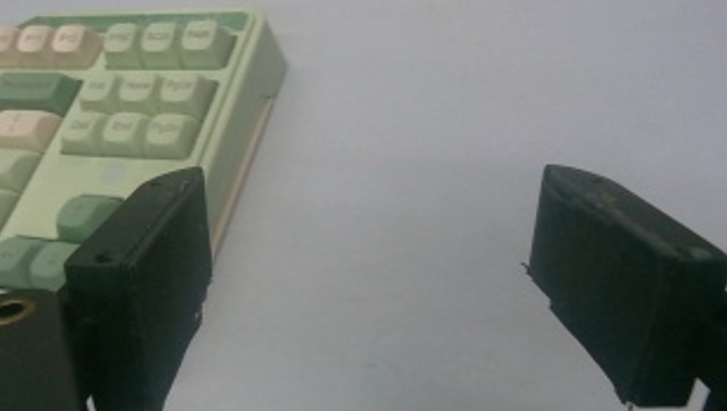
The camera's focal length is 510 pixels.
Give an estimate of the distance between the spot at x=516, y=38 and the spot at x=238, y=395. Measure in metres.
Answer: about 0.19 m
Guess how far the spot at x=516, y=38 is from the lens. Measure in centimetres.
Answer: about 24 cm
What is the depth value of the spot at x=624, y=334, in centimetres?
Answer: about 8 cm
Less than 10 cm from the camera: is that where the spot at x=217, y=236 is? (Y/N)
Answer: N
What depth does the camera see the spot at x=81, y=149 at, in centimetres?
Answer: about 19 cm
